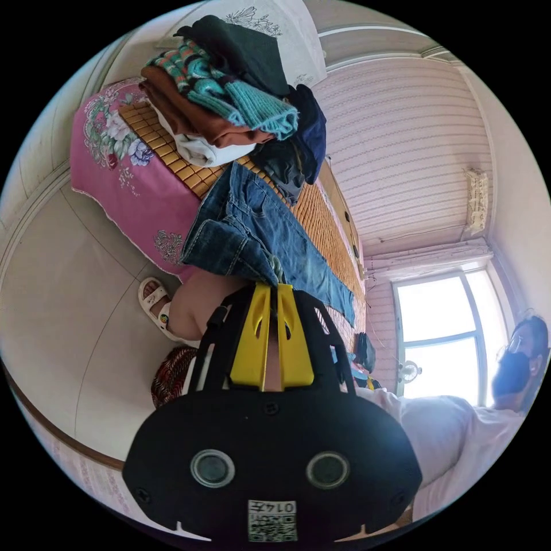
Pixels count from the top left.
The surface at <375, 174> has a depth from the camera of 167.4 centimetres.
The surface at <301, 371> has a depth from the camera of 6.4 centimetres.
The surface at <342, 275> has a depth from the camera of 115.8 centimetres.
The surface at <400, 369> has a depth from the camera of 163.7 centimetres.
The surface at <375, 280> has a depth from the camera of 249.6 centimetres.
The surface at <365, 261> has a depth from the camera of 267.8 centimetres.
